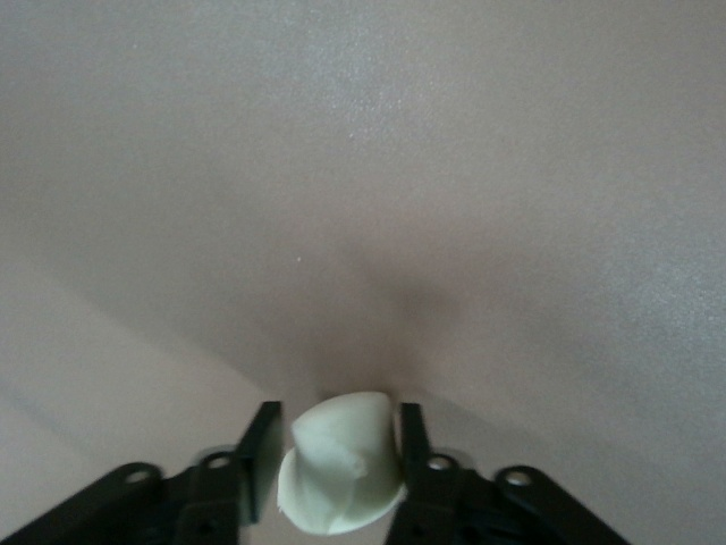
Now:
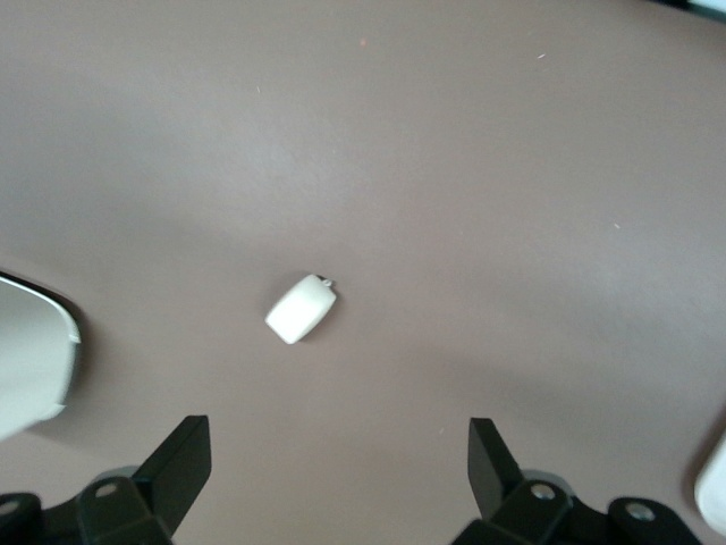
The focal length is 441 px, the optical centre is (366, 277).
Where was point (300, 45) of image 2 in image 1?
out of view
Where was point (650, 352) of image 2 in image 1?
out of view
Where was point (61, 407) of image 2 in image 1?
out of view
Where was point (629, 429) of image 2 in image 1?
out of view
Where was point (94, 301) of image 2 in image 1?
out of view
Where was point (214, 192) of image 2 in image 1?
out of view
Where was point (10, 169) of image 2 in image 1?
out of view
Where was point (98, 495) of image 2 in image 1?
on the gripper
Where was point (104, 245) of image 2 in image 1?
out of view
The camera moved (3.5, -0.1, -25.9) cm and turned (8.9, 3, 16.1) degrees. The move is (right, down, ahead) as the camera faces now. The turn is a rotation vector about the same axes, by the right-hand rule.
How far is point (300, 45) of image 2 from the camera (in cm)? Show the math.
Match in image 1: out of view, so can't triangulate
Estimated depth: about 38.7 cm
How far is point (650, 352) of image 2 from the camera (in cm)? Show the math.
Match in image 1: out of view, so can't triangulate
Estimated depth: about 38.5 cm
